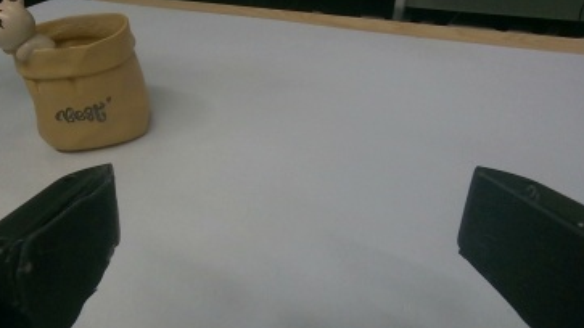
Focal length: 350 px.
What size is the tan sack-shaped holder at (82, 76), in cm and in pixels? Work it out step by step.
Physical span: about 9.8 cm
Edge pixels: (66, 18), (98, 147)
Span in the image = sqrt((98 - 66)^2 + (147 - 18)^2) = 133 px
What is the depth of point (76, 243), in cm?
6.9
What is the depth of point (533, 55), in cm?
31.9
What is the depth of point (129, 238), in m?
0.19
